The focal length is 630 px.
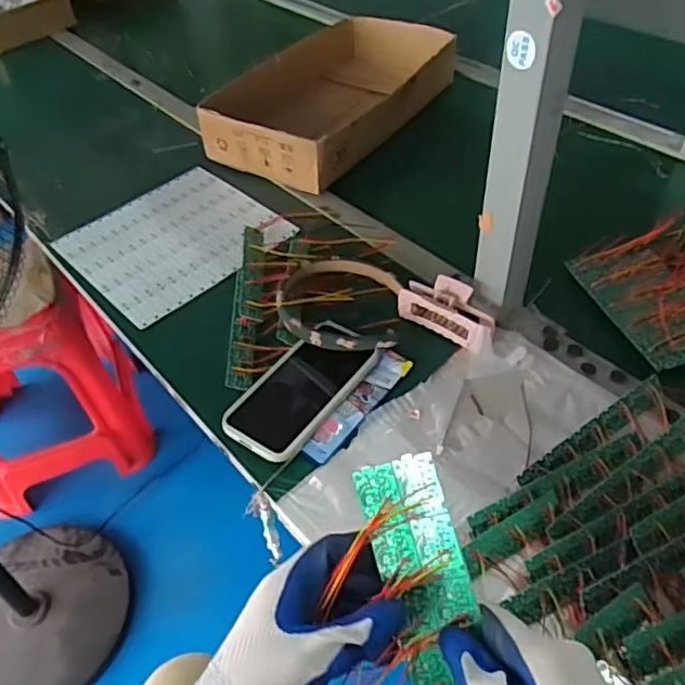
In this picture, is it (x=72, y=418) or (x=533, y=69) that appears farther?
(x=72, y=418)

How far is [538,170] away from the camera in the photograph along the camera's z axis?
0.541 m

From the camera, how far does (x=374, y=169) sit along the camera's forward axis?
3.181 ft

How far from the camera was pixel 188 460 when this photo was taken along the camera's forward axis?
1375mm

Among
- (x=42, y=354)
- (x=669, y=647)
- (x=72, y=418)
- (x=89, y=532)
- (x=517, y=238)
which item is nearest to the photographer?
(x=669, y=647)

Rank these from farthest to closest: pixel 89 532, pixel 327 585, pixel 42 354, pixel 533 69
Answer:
pixel 89 532 > pixel 42 354 > pixel 533 69 > pixel 327 585

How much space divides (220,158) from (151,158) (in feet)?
0.428

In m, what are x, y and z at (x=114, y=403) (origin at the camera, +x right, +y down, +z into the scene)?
(-0.488, 0.131, 1.337)

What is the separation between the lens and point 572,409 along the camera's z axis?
1.924 ft

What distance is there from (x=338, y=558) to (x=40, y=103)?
3.700 feet

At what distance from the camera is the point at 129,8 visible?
1.466 meters

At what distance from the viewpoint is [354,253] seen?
2.505 ft

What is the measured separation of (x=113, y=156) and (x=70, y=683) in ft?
3.104

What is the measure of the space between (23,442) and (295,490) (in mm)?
1313

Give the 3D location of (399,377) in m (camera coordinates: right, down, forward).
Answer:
(0.057, 0.035, 0.632)

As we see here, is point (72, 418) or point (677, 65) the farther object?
point (72, 418)

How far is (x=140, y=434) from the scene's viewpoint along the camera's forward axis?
142.7 centimetres

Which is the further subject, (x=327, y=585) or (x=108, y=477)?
(x=108, y=477)

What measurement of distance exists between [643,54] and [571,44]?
787mm

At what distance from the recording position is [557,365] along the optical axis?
2.042 feet

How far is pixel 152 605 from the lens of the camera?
1.230m

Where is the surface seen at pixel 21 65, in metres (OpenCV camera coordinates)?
(-0.652, -0.562, 1.270)

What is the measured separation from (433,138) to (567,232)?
34.6cm
